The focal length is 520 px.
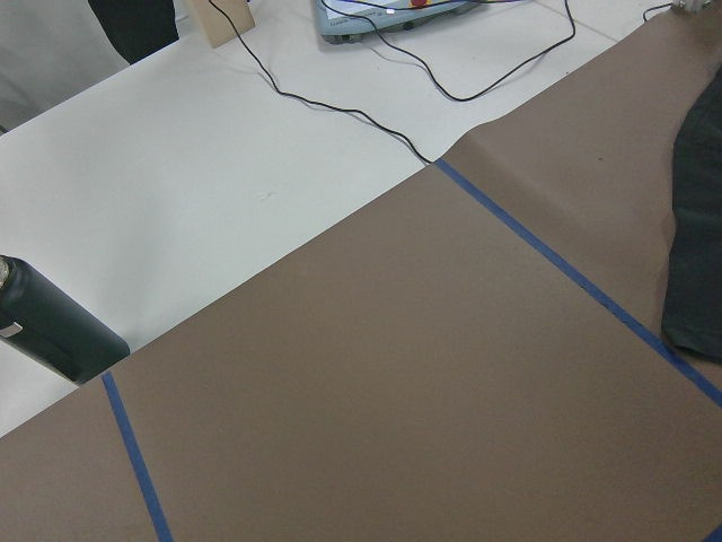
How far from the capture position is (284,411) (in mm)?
450

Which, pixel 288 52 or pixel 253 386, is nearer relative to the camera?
pixel 253 386

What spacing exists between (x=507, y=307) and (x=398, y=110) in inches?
17.06

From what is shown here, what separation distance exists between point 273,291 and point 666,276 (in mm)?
357

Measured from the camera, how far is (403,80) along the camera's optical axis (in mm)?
826

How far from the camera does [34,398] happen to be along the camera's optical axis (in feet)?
2.04

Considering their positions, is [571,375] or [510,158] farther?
[510,158]

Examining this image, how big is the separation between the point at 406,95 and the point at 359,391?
0.52 meters

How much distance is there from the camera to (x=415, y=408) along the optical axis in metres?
0.43

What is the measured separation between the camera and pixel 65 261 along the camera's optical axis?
74.0 cm

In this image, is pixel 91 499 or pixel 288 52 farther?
pixel 288 52

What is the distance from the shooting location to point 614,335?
43.1 cm

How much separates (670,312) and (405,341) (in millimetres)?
219

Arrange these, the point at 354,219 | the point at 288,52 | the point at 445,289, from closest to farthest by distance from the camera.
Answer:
the point at 445,289 → the point at 354,219 → the point at 288,52

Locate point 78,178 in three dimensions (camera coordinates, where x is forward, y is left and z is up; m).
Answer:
(0.839, 0.453, 0.152)

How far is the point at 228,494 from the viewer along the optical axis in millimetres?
421

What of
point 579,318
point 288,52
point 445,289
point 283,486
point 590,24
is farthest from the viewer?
point 288,52

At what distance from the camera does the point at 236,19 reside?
0.96 metres

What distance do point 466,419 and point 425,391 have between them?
4.0 centimetres

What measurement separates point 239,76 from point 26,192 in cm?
39.8

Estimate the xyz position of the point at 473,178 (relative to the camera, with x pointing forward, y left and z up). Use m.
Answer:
(0.549, -0.117, 0.099)

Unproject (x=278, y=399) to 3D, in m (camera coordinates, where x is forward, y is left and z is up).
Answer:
(0.457, 0.073, -0.109)

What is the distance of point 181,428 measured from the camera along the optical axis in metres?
0.46
